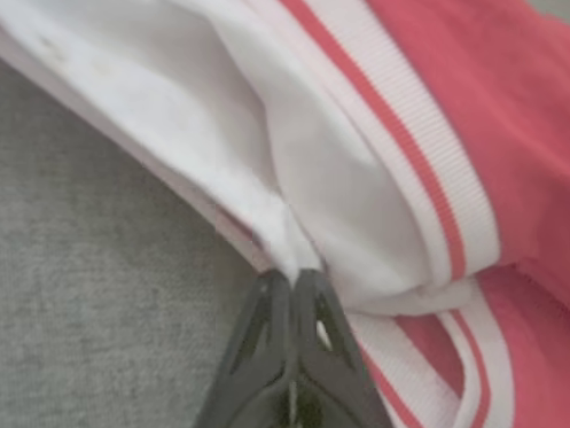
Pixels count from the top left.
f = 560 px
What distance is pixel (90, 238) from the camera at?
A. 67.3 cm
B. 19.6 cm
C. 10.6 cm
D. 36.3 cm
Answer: C. 10.6 cm
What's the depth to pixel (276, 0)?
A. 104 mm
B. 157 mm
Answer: A. 104 mm
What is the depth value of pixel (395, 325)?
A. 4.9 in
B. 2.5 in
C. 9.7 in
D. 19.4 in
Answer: A. 4.9 in
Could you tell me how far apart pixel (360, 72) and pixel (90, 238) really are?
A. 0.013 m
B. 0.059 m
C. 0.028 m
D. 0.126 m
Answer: B. 0.059 m
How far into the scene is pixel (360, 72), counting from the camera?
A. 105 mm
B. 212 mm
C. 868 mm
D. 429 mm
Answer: A. 105 mm
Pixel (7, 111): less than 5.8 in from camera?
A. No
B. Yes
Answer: B. Yes
